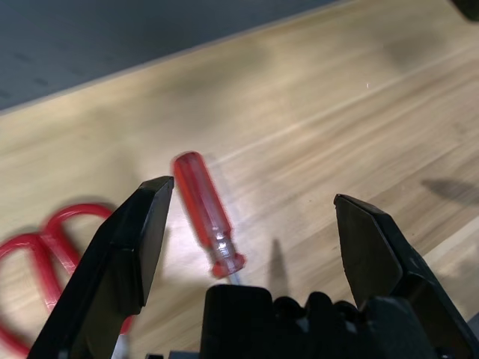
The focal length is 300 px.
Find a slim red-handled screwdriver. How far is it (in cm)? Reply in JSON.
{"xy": [206, 209], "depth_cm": 19.0}
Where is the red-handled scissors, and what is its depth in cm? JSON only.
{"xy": [45, 240], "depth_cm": 18.3}
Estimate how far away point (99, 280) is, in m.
0.07
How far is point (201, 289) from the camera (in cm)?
18.8
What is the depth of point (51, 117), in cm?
21.1
